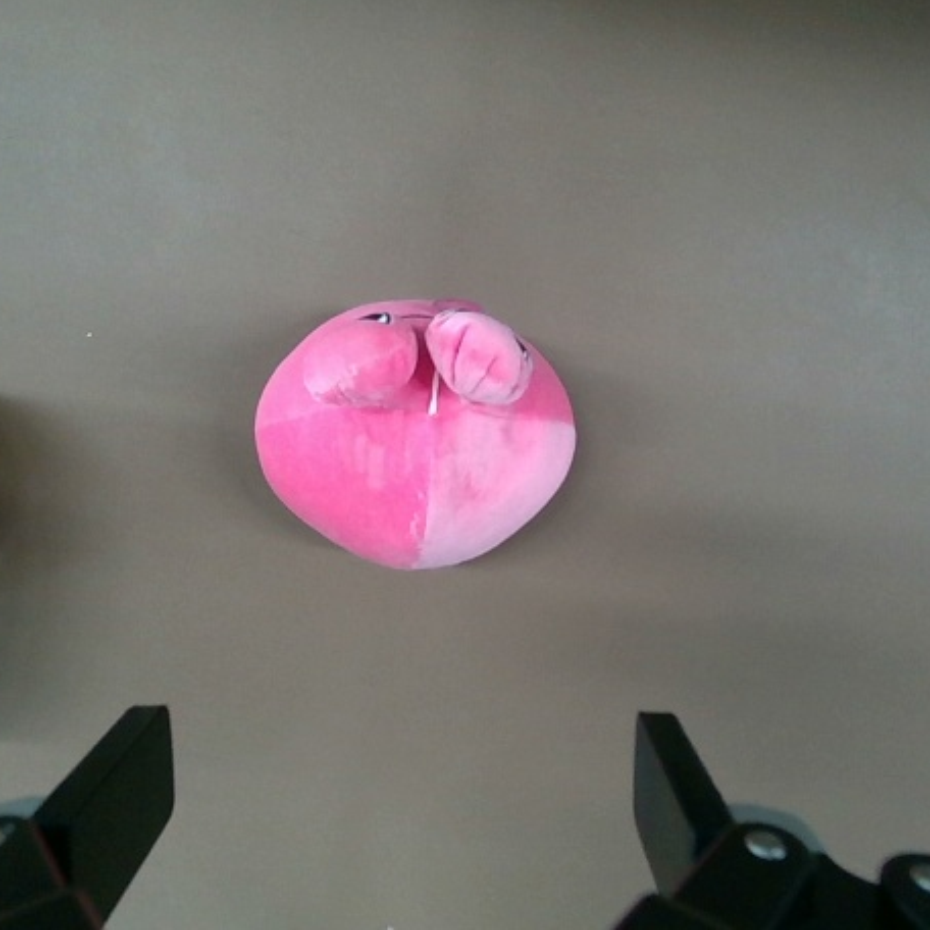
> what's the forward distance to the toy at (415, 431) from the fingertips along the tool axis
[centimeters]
25.7 centimetres in the pointing direction.
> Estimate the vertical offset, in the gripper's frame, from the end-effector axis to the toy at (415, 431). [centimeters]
That's 3.7 centimetres up, gripper frame.
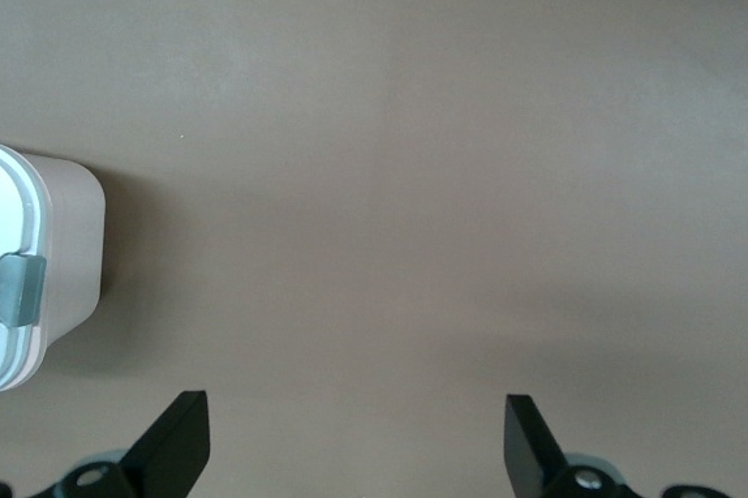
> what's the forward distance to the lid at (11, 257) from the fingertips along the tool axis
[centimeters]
27.7 centimetres in the pointing direction.
